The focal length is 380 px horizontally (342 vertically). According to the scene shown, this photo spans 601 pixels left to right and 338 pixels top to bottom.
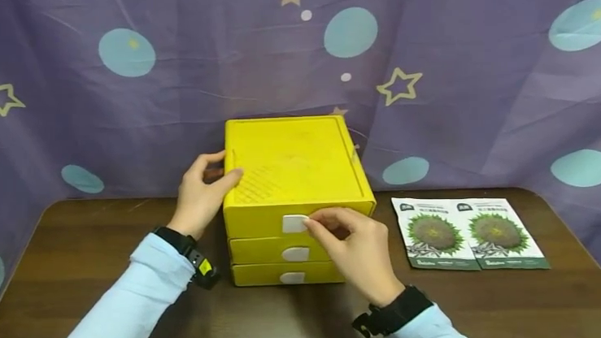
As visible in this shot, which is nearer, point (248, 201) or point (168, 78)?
point (248, 201)

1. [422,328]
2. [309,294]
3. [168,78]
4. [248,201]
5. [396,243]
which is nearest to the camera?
[422,328]

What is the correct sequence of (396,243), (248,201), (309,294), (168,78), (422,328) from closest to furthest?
(422,328) < (248,201) < (168,78) < (309,294) < (396,243)

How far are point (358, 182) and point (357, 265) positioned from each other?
128mm

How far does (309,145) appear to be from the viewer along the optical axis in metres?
0.562

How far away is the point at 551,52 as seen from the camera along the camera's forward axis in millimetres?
628

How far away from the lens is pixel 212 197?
460 millimetres

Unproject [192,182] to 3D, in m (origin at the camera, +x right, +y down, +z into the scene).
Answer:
(-0.138, 0.019, 0.472)

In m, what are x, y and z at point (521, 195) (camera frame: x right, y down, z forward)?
(0.431, 0.063, 0.828)

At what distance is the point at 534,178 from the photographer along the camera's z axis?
811 millimetres

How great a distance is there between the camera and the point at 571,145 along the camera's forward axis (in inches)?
28.82

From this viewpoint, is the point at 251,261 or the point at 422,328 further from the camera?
the point at 251,261

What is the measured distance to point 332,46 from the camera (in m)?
0.558

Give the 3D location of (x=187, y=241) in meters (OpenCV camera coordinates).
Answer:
(-0.127, 0.091, 0.410)

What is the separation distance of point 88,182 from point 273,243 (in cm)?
41.7

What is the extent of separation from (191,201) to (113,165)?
31.3 cm

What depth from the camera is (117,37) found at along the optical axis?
0.482m

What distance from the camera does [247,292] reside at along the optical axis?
0.596 metres

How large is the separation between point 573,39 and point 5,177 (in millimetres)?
891

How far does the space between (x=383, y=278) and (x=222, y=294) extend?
283 mm

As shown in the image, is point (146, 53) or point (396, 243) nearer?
point (146, 53)

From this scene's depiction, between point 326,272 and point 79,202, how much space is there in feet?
1.703

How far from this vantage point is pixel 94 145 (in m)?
0.639
